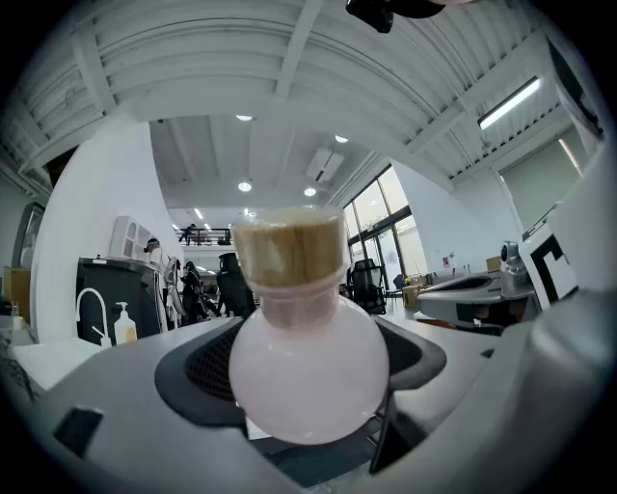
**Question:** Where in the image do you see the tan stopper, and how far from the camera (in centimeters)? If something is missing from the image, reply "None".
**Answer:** column 289, row 249, 6 centimeters

